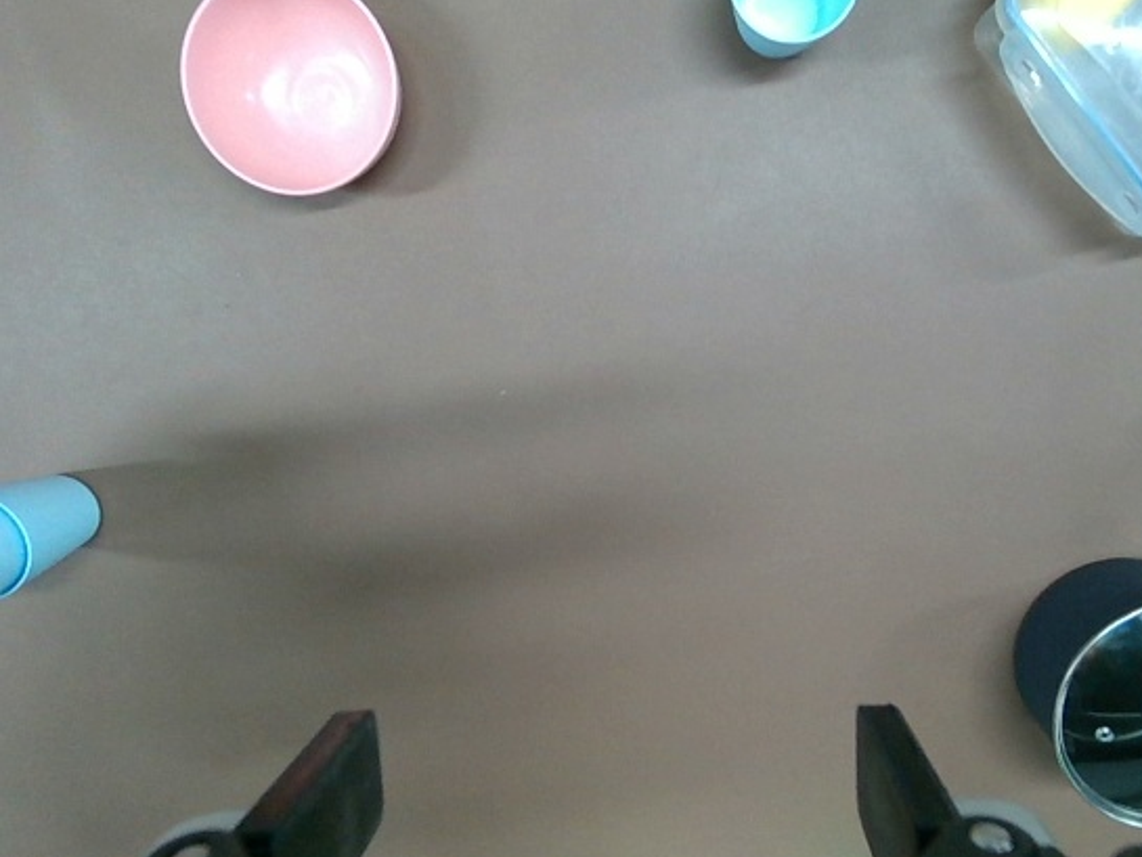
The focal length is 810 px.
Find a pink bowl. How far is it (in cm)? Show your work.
Position in the image: (290, 84)
Endpoints: (200, 133), (378, 26)
Span in the image = sqrt((378 - 200)^2 + (133 - 26)^2) = 208 px
True span ≈ 13.3 cm
Depth = focal length * true span / span in the image = 810 * 13.3 / 208 = 51.8 cm
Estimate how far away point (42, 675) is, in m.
0.64
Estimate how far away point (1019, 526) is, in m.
0.60
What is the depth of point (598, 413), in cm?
59.2
